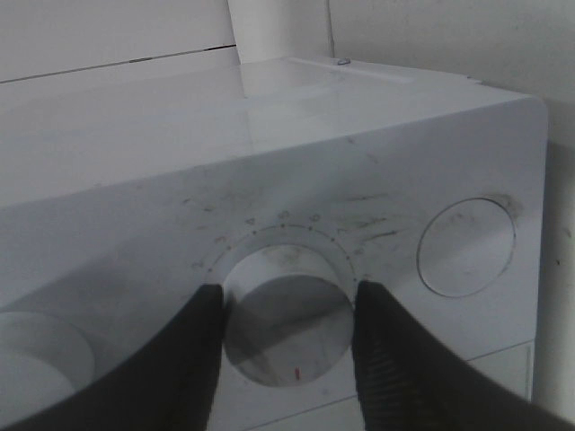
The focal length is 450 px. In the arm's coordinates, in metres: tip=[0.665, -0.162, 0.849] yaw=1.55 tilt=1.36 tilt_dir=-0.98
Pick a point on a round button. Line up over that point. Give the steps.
Round button: pixel (465, 246)
Spot straight below the gripper: (288, 314)
Offset right in the image ≈ -0.013 m, ignoring height (the point only appears right of the landing spot because of the viewpoint)
Offset up in the image ≈ -0.014 m, ignoring height (the point only appears above the landing spot because of the viewpoint)
Image right, in the arm's axes = (cos(yaw), sin(yaw)) = (cos(1.55), sin(1.55)) = (0.021, 1.000)
Image up, in the arm's axes = (-sin(yaw), cos(yaw)) = (-1.000, 0.021)
Move = offset right × image right + offset up × image up = -0.013 × (0.021, 1.000) + (-0.014) × (-1.000, 0.021) = (0.014, -0.013) m
New position = tip + move = (0.665, -0.162) + (0.014, -0.013) = (0.679, -0.175) m
Length of the move = √(0.014² + (-0.013)²) = 0.019 m
Lined up already (within 0.02 m)? 0.019 < 0.02, so yes
